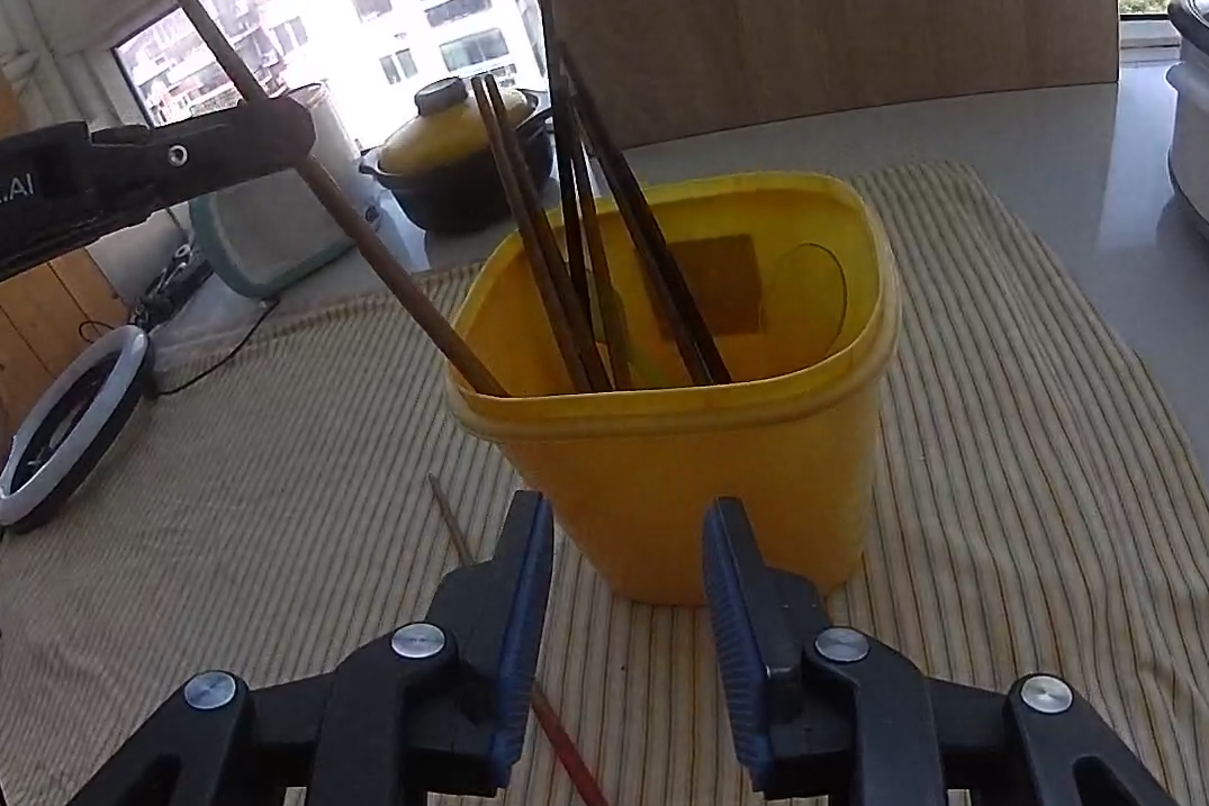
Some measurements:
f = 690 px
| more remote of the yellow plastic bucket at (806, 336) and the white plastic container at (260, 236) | The white plastic container |
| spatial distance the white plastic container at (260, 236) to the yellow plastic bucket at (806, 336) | 21 inches |
